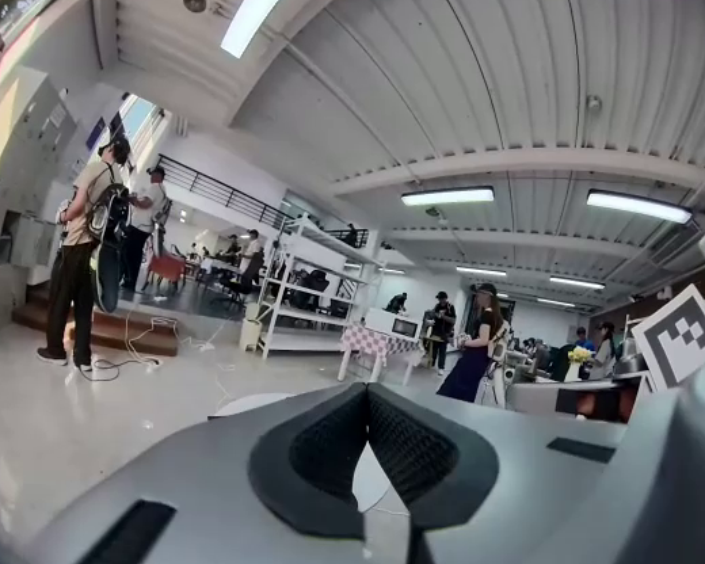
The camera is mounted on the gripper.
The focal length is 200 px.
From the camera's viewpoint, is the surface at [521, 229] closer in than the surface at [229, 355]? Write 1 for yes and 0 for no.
0

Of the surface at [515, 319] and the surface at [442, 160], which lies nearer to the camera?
The surface at [442, 160] is the nearer one.

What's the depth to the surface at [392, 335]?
Roughly 2.17 m from the viewpoint.

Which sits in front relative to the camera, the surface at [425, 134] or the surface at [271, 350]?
The closer one is the surface at [425, 134].

